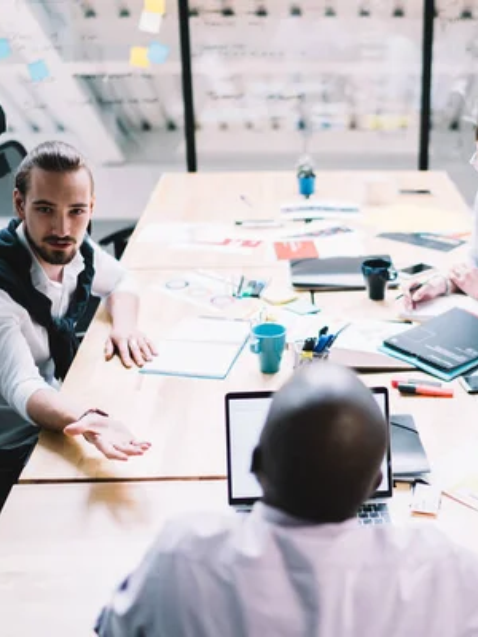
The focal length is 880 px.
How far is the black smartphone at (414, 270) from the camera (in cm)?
266.4
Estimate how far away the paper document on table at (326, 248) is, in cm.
288.5
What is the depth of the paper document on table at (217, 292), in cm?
248.4
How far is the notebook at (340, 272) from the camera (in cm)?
259.5
